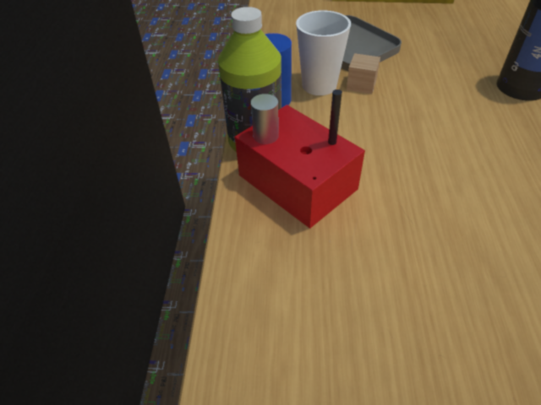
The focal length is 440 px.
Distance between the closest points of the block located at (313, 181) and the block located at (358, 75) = 14.2 cm
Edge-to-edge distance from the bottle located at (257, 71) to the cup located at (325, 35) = 7.6 cm
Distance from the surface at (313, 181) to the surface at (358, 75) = 24.8 cm
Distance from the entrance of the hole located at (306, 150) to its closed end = 0.7 cm
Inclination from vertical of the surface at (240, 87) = 0 degrees
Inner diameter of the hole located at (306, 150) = 1.3 cm
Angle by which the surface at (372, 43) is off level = 0 degrees
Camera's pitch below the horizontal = 48 degrees
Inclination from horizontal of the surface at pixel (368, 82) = 90 degrees
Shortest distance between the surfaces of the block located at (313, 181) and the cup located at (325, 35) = 10.3 cm
